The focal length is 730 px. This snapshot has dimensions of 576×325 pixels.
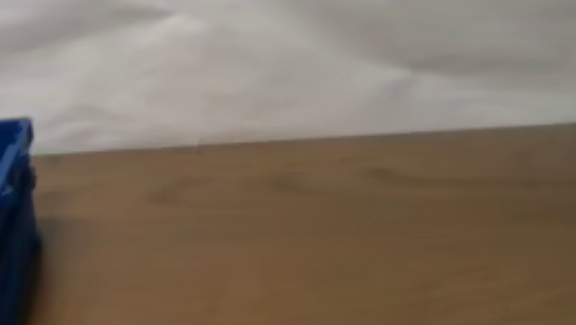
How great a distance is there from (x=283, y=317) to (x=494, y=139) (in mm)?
294

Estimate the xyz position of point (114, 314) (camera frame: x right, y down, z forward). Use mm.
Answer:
(-98, 87, 402)

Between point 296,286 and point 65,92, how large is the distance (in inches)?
10.21

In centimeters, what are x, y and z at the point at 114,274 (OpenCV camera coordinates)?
(-10.7, 6.9, 43.8)

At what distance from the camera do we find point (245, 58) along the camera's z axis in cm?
58.2

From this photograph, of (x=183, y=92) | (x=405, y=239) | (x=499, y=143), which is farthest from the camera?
(x=499, y=143)

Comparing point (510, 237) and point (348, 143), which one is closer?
point (510, 237)

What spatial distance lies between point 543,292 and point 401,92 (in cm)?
22.2

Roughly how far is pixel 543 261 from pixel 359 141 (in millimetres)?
197

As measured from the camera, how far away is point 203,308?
1.349 feet

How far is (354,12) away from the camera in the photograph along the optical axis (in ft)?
1.90

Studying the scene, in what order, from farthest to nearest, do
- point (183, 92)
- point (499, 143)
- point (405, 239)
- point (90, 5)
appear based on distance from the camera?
1. point (499, 143)
2. point (183, 92)
3. point (90, 5)
4. point (405, 239)

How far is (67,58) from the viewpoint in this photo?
21.98 inches

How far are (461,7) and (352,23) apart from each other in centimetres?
7.9

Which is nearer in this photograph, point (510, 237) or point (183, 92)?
point (510, 237)

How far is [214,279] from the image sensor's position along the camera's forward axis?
1.437 ft

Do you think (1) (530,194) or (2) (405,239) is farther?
(1) (530,194)

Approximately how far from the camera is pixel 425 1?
58.6 cm

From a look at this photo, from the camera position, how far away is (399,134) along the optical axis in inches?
24.88

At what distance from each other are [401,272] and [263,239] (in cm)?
8.9

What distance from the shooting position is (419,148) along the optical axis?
61.9cm

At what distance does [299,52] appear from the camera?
586 millimetres

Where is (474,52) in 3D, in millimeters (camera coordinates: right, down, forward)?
(136, -81, 610)
